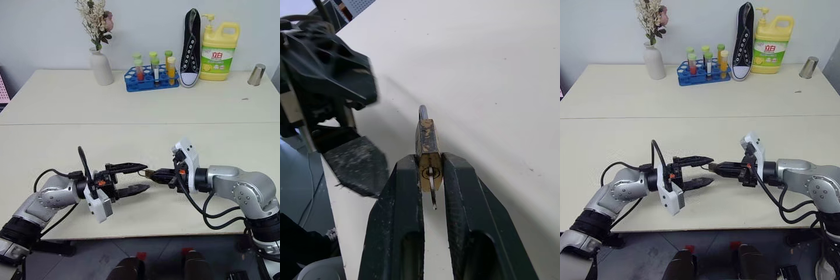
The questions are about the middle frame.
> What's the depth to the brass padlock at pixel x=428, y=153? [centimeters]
9.5
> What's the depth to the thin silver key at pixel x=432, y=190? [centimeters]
9.6
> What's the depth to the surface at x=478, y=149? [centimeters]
19.6
